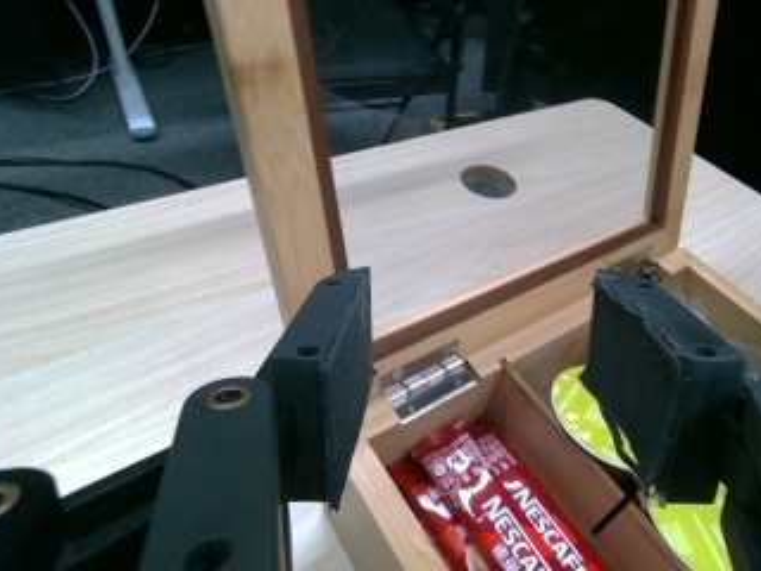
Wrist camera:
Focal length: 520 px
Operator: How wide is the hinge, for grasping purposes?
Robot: 1.8 cm
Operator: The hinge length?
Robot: 3.7 cm
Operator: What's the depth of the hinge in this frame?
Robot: 20.7 cm
